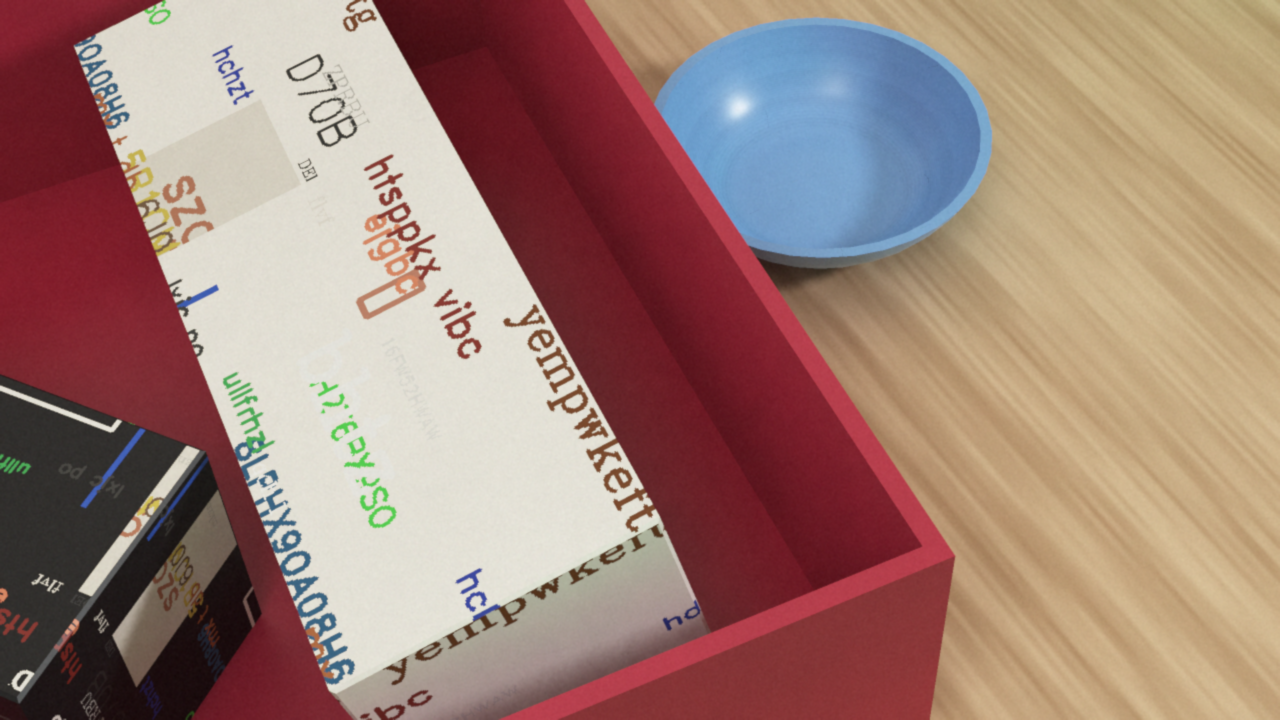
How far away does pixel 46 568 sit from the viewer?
1.279 feet

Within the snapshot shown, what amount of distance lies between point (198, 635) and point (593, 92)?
16.3cm

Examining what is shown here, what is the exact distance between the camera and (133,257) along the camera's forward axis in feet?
1.744

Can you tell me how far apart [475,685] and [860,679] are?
7.8 cm

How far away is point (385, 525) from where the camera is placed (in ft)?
1.263

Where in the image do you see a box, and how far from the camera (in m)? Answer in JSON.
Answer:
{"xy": [382, 366], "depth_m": 0.407}

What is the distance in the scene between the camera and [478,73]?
573 millimetres

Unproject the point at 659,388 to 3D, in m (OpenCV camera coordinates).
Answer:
(0.005, 0.007, 0.496)

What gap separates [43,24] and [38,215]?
0.058 metres

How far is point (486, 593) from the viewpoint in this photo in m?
0.371

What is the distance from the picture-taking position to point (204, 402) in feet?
1.636

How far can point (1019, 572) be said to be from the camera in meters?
0.461

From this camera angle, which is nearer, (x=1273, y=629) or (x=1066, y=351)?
(x=1273, y=629)

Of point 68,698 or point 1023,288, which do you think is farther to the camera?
point 1023,288

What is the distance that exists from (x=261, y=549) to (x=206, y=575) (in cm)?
4.4

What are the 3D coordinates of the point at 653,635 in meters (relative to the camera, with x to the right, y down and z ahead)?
(0.003, 0.056, 0.401)

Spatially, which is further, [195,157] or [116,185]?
[116,185]

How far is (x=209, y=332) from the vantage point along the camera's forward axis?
0.423 meters
